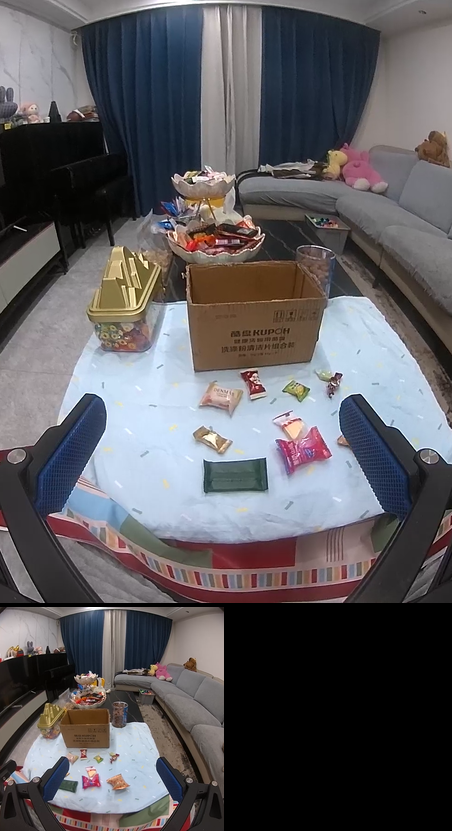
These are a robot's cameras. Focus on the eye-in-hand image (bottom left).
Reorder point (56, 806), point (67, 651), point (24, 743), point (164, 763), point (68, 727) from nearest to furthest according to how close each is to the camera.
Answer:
point (164, 763), point (56, 806), point (68, 727), point (24, 743), point (67, 651)

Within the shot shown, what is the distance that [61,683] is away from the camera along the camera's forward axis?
200.0cm

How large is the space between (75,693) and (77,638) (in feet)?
7.342

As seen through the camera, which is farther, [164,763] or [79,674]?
[79,674]

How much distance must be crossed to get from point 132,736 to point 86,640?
274.1cm

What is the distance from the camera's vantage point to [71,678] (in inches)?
92.38

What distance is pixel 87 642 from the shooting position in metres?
2.158

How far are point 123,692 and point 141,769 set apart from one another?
987mm

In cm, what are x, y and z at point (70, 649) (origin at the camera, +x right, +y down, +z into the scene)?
(-111.0, -190.7, 226.8)

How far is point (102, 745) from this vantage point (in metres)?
0.515

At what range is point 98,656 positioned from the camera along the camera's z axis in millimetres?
2367

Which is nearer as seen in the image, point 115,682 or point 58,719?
point 58,719

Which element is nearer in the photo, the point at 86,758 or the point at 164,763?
the point at 164,763

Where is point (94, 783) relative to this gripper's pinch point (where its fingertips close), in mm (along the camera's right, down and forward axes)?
(-68, 196, 215)

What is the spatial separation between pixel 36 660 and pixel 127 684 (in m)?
1.844

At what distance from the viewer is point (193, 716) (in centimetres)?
81.4

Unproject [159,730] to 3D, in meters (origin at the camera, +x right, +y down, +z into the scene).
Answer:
(0.621, 0.145, 1.277)

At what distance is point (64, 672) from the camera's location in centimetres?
206.8

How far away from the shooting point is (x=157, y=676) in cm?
220.3

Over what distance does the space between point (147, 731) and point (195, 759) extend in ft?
1.957

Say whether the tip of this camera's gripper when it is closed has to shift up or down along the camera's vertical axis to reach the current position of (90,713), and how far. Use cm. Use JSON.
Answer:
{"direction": "up", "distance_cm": 7.4}

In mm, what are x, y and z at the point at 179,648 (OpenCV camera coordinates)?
(1716, -1863, 1894)

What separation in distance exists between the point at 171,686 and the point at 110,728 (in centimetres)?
167.6

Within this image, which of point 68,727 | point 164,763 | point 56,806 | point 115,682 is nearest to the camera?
point 164,763

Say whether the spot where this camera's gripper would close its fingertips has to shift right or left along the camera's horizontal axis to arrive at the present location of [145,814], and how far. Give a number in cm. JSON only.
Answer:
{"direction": "right", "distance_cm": 11.6}

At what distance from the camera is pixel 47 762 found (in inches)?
16.94

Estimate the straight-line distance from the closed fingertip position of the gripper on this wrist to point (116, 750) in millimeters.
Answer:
408
